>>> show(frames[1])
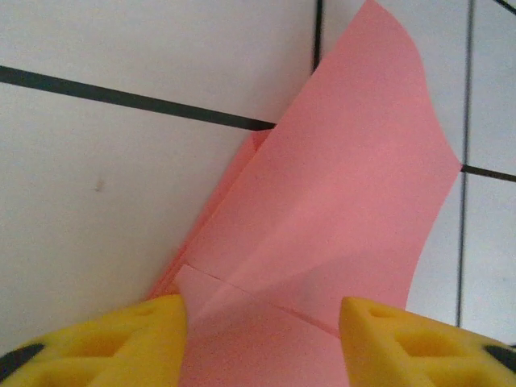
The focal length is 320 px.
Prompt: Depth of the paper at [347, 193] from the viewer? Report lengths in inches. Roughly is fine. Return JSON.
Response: {"result_in": 5}

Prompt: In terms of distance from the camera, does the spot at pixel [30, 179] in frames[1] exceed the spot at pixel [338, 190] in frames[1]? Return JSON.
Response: {"result": false}

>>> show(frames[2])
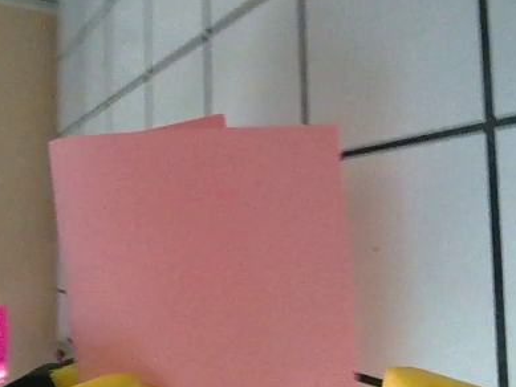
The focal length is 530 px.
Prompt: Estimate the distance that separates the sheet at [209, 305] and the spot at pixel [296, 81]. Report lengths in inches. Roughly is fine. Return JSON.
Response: {"result_in": 5}

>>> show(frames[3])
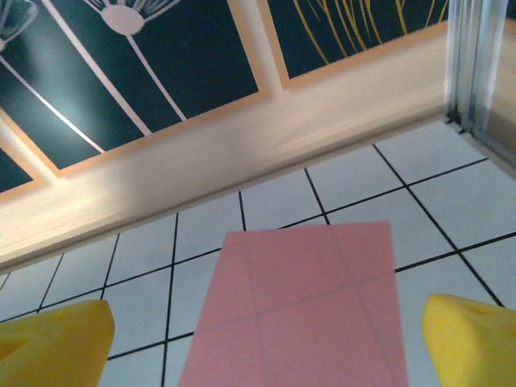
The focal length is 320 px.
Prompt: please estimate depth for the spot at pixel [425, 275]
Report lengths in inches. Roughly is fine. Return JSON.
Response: {"result_in": 11}

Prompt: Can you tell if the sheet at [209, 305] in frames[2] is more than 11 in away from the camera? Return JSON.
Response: {"result": false}

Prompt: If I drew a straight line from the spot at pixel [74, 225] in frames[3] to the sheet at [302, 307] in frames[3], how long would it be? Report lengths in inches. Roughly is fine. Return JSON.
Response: {"result_in": 16}

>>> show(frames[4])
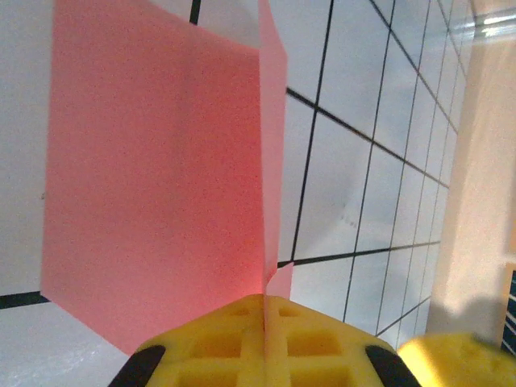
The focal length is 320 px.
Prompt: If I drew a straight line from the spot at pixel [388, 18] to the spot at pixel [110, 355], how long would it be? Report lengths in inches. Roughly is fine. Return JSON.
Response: {"result_in": 12}

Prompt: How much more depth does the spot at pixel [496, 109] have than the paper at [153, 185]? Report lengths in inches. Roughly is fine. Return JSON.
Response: {"result_in": 19}

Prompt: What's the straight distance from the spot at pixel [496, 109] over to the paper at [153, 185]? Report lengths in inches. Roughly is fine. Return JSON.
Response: {"result_in": 28}

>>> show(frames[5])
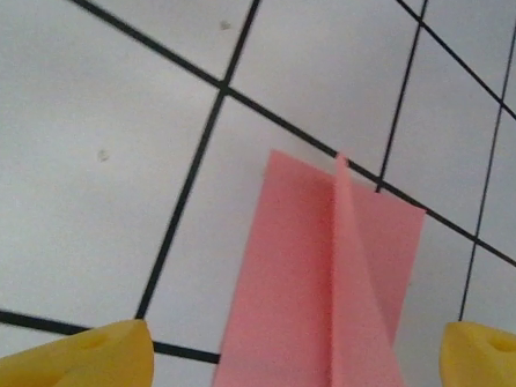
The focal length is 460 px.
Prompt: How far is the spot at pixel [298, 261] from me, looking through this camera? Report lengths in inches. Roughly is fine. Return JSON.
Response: {"result_in": 8}

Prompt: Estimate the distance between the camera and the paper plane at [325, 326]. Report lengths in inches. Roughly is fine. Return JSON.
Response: {"result_in": 8}

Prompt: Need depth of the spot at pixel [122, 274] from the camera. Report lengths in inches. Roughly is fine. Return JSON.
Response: {"result_in": 6}

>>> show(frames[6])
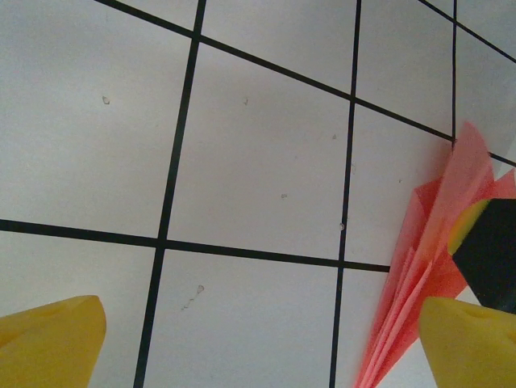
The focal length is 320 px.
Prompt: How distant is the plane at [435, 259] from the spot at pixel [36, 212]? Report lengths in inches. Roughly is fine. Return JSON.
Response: {"result_in": 9}

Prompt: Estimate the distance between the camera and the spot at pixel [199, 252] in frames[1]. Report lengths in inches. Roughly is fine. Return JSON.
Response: {"result_in": 4}

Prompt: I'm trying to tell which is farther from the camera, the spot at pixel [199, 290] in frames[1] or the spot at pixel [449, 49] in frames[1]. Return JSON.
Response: {"result": "spot at pixel [449, 49] in frames[1]"}

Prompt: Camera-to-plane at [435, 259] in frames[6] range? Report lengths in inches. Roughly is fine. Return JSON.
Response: {"result_in": 8}

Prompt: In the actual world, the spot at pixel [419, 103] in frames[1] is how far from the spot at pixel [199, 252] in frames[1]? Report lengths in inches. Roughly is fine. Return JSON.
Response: {"result_in": 5}

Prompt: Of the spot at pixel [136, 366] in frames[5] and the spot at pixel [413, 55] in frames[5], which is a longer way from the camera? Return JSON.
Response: {"result": "spot at pixel [413, 55] in frames[5]"}

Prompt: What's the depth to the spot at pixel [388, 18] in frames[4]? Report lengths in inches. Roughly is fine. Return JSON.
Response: {"result_in": 11}

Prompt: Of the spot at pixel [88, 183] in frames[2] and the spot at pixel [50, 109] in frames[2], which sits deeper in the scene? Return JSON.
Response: {"result": "spot at pixel [50, 109] in frames[2]"}

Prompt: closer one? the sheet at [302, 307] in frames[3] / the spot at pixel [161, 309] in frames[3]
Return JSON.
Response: {"result": "sheet at [302, 307] in frames[3]"}

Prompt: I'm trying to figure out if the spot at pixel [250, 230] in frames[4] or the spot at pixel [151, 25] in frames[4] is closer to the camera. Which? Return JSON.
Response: {"result": "spot at pixel [151, 25] in frames[4]"}

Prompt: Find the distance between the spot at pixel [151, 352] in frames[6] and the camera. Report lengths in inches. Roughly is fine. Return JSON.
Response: {"result_in": 5}

